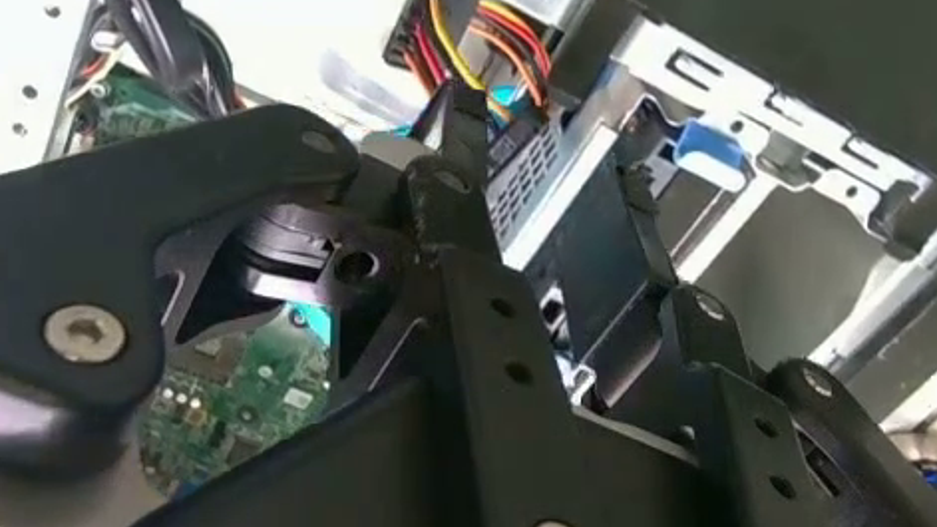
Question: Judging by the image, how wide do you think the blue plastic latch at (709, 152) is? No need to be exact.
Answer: 1 cm

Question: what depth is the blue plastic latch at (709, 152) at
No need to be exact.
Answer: 18 cm

